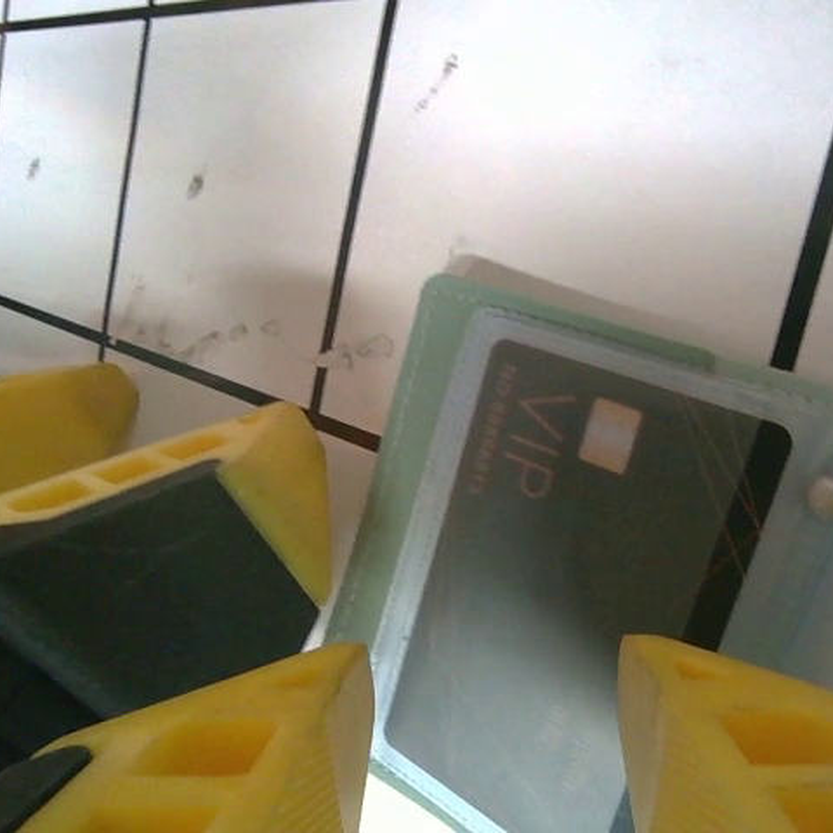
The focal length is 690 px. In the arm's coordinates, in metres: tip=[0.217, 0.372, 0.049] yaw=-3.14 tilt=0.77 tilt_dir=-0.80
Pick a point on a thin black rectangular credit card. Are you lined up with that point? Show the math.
Thin black rectangular credit card: pixel (611, 498)
Spot straight below the gripper: (595, 628)
Gap right in the image ≈ 0.004 m
Gap up in the image ≈ 0.023 m
Image right, in the arm's axes = (cos(yaw), sin(yaw)) = (cos(-3.14), sin(-3.14)) = (-1.000, -0.002)
Image up, in the arm's axes = (-sin(yaw), cos(yaw)) = (0.002, -1.000)
Move = gap right × image right + gap up × image up = 0.004 × (-1.000, -0.002) + 0.023 × (0.002, -1.000) = (-0.004, -0.023) m
Goal = tip + move = (0.217, 0.372) + (-0.004, -0.023) = (0.213, 0.349) m
Distance to move = √((-0.004)² + (-0.023)²) = 0.023 m
Lined up (within 0.02 m)? 0.023 ≥ 0.02, so no
